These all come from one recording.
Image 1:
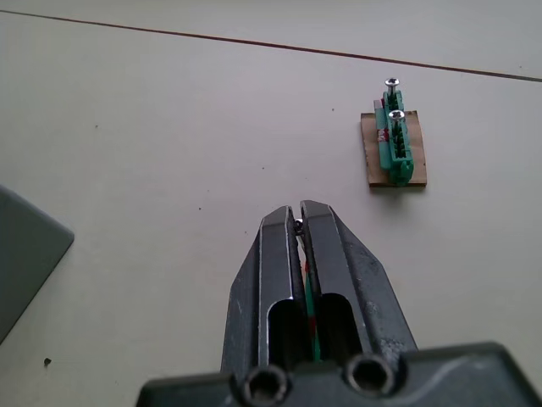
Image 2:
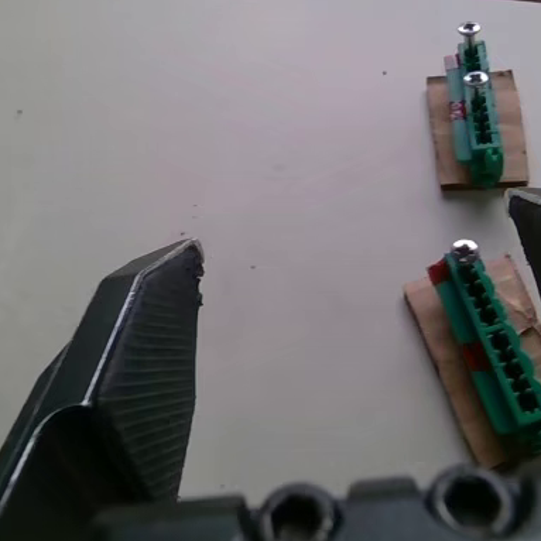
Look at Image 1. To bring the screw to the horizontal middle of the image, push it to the left.
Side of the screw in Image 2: right.
